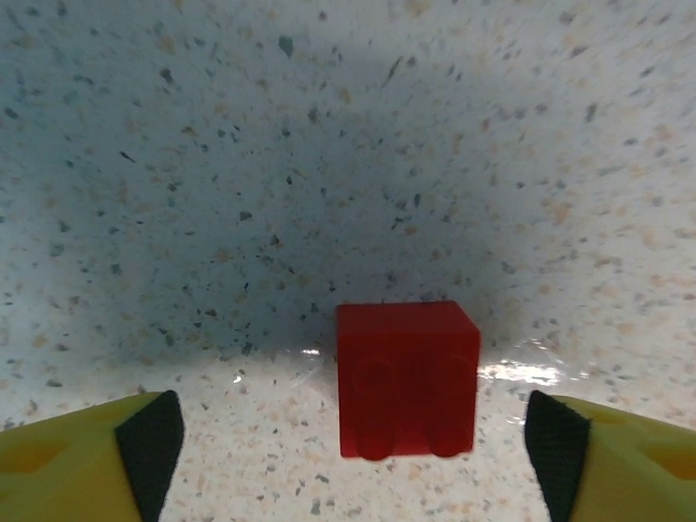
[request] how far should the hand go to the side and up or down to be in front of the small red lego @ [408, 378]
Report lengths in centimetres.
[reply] 1.2 centimeters right and 0.8 centimeters up
